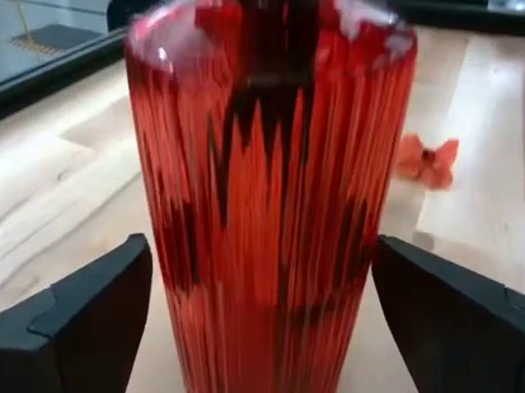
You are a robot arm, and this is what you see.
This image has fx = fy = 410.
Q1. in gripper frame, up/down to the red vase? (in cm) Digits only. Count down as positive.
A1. -5.1

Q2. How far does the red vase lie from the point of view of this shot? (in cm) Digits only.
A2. 5.7

